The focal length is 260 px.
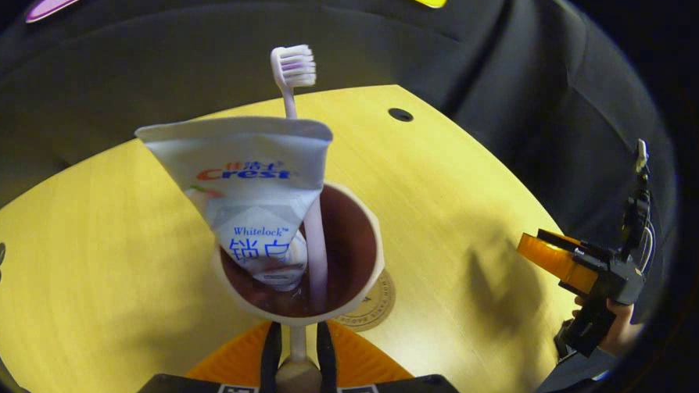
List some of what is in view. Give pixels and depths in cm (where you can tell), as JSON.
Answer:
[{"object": "white toothpaste tube", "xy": [243, 175], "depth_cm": 7.1}, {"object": "pale toothbrush", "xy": [293, 69]}, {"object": "beige cup", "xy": [349, 199], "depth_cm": 13.1}, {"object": "round brown coaster", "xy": [379, 305], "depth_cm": 23.4}]

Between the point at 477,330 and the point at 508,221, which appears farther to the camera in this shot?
the point at 508,221

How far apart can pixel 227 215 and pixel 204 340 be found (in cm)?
18.9

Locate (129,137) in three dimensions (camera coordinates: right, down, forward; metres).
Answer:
(-0.334, -0.115, 0.269)

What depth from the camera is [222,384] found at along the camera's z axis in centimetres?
5.5

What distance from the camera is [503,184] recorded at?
1.380 ft

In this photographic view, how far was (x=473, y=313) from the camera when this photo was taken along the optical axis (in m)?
0.247

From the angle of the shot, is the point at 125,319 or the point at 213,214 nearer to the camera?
the point at 213,214

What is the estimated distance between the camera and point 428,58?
0.486 metres

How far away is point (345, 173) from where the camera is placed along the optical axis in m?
0.343

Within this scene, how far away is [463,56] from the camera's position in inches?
20.23

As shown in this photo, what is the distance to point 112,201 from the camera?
8.88 inches

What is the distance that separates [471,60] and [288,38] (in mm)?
509

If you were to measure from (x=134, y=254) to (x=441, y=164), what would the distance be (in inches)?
18.57

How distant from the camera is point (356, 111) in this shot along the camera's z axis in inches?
17.81

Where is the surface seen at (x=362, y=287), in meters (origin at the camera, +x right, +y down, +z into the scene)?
(0.007, 0.047, 0.108)

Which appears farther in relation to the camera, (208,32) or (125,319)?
(208,32)

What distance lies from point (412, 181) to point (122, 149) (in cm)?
46.6
